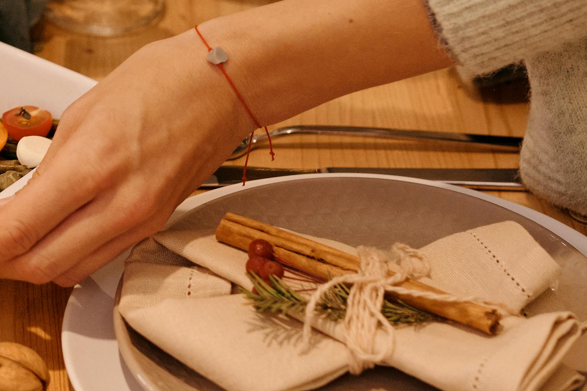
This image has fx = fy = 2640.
From where the picture was taken, the folded linen napkin at (x=319, y=360) is about 108.4 cm away.
At full length, the folded linen napkin at (x=319, y=360) measures close to 19.2 cm.
